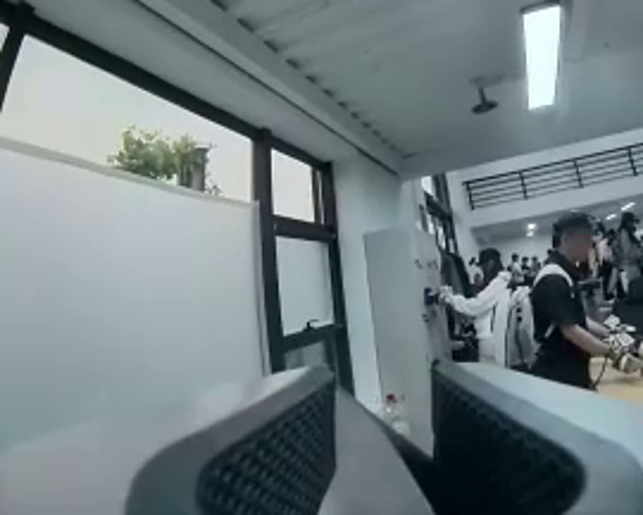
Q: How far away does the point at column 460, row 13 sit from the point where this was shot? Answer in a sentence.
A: In this image, the depth of the point at column 460, row 13 is roughly 1.710 m.
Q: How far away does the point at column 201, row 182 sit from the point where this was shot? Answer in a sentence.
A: In this image, the depth of the point at column 201, row 182 is roughly 2.113 m.
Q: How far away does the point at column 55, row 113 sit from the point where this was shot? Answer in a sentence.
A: In this image, the depth of the point at column 55, row 113 is roughly 1.359 m.
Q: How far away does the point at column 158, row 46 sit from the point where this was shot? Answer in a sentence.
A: In this image, the depth of the point at column 158, row 46 is roughly 1.566 m.
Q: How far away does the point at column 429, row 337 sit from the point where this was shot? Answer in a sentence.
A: In this image, the depth of the point at column 429, row 337 is roughly 2.908 m.
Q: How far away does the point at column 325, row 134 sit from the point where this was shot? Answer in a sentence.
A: In this image, the depth of the point at column 325, row 134 is roughly 2.808 m.
